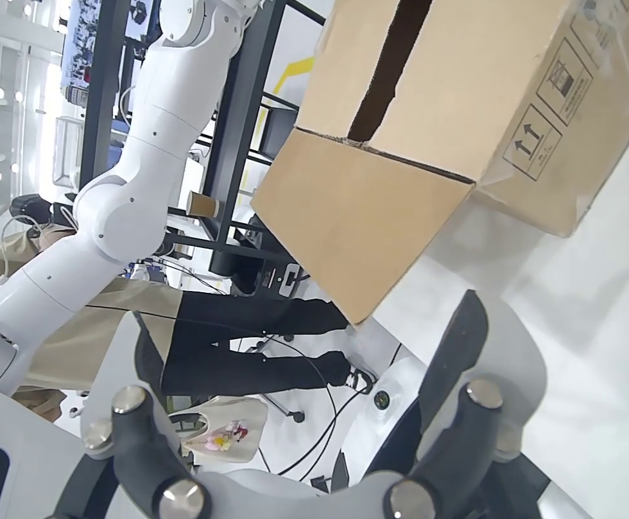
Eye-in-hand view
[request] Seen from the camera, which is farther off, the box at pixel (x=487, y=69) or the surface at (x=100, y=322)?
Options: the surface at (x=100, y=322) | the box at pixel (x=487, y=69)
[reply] the surface at (x=100, y=322)
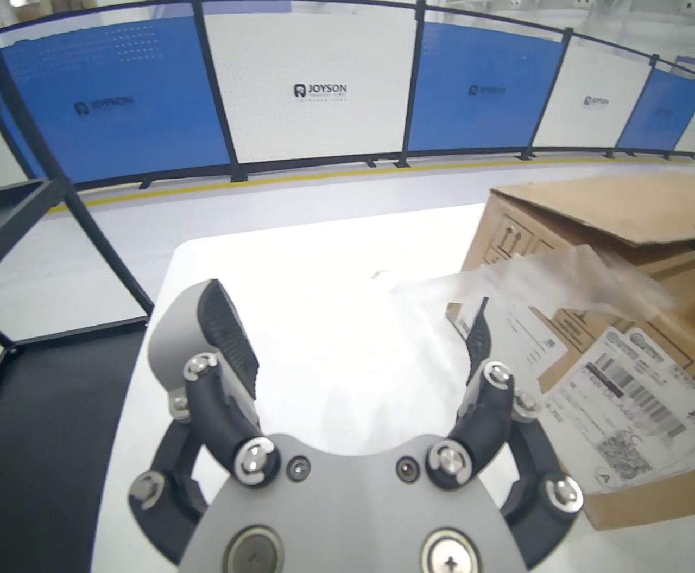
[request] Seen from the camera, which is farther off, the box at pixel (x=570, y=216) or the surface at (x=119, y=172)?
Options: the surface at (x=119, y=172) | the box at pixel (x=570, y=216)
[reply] the surface at (x=119, y=172)
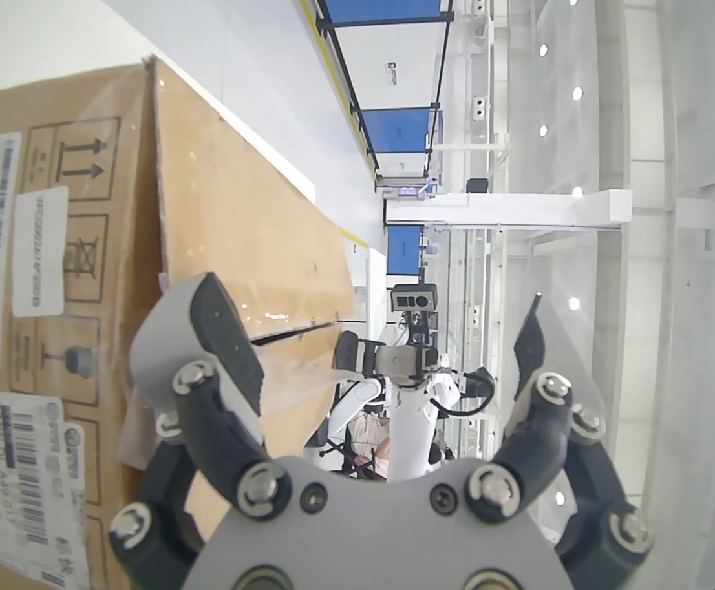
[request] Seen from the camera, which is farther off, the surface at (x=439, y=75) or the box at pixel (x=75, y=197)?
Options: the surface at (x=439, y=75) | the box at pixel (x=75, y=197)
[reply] the surface at (x=439, y=75)
